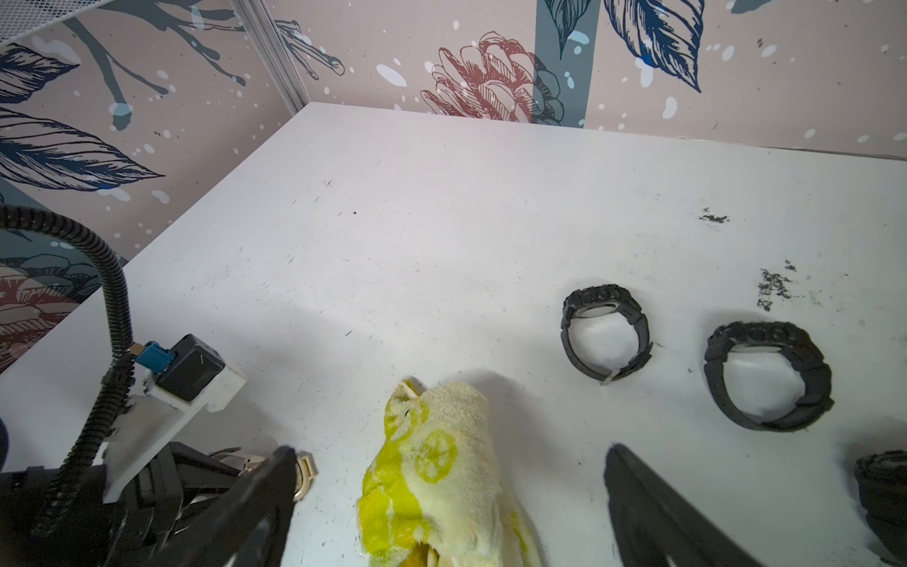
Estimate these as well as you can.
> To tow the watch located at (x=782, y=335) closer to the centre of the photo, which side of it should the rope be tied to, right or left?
Left.
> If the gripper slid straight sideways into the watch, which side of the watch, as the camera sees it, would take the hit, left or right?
Left.
